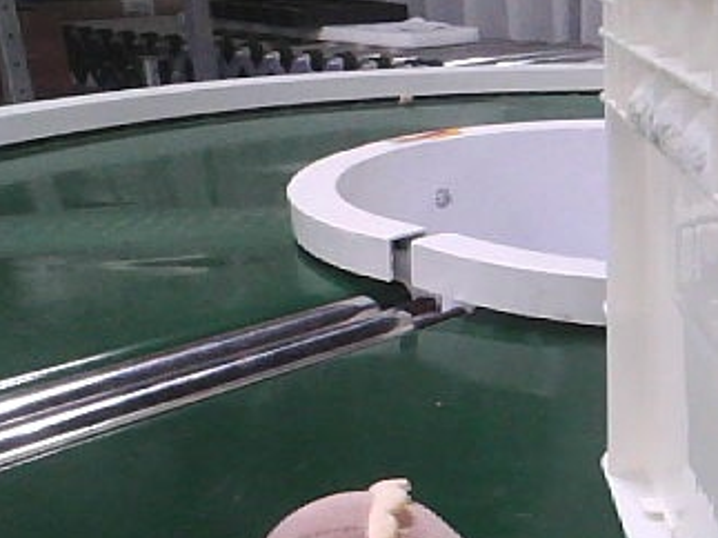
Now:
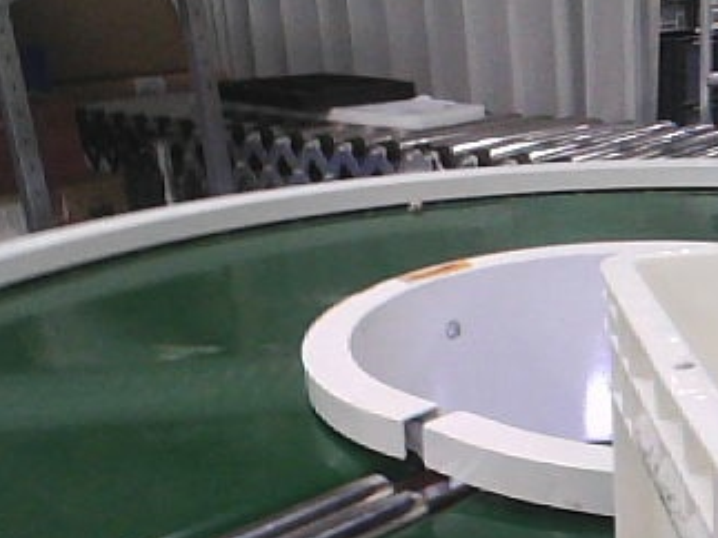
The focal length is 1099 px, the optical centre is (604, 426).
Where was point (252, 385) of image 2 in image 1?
[235, 228]
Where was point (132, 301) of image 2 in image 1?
[115, 167]
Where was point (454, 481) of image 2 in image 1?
[443, 300]
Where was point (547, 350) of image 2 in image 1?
[539, 220]
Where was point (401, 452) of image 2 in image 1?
[387, 275]
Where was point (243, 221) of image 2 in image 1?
[230, 106]
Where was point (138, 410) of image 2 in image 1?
[120, 247]
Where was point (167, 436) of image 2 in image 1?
[149, 267]
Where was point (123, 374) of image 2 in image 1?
[105, 221]
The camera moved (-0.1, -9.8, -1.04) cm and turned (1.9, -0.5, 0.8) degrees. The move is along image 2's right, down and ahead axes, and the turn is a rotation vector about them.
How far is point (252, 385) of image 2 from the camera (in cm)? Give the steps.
Match in image 1: (235, 228)
Lens distortion: small
Without the rotation = (235, 228) rotated by (-1.9, 0.5, -0.8) degrees = (245, 271)
Parallax in y = 271 - 385 = -114 px
Pixels from centre = 271 - 426 = -155 px
Depth = (focal length * move down - pixels from centre * move ahead) / parallax = (1099 * (-9.8) - (-155) * (-1.04)) / (-114) = (-10770.2 - 161.2) / (-114) = -10931.4 / (-114) = 95.9 cm
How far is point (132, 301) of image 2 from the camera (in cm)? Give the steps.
Match in image 1: (115, 167)
Lens distortion: small
Without the rotation = (115, 167) rotated by (-1.9, 0.5, -0.8) degrees = (127, 213)
Parallax in y = 213 - 301 = -88 px
Pixels from centre = 213 - 426 = -213 px
Depth = (focal length * move down - pixels from centre * move ahead) / parallax = (1099 * (-9.8) - (-213) * (-1.04)) / (-88) = (-10770.2 - 221.52) / (-88) = -10991.72 / (-88) = 124.9 cm
